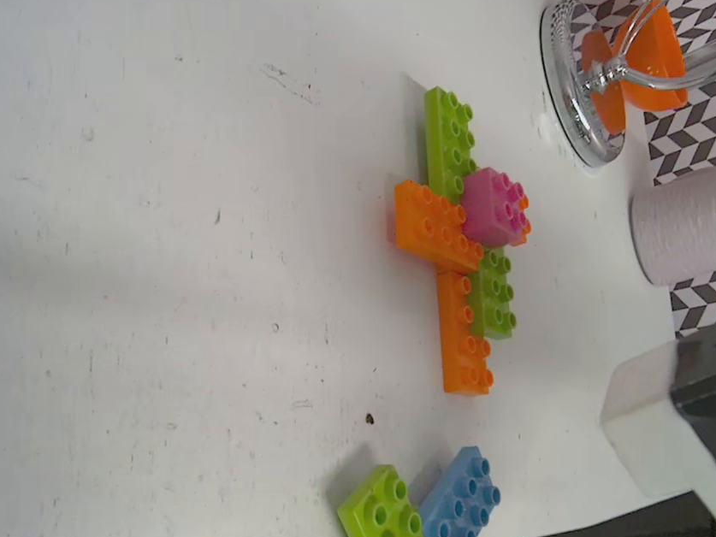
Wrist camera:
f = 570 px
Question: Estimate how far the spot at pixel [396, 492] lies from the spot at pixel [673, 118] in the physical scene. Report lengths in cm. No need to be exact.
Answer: Straight line: 75 cm.

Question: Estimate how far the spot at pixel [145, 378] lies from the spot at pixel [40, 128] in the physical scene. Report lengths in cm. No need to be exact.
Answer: Straight line: 8 cm.

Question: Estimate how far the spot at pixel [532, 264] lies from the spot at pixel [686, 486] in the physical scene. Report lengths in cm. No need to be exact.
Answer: Straight line: 29 cm.

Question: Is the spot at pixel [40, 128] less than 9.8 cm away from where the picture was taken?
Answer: No

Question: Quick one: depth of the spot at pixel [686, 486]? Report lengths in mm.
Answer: It's roughly 156 mm from the lens.

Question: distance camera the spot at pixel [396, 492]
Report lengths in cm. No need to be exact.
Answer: 24 cm.

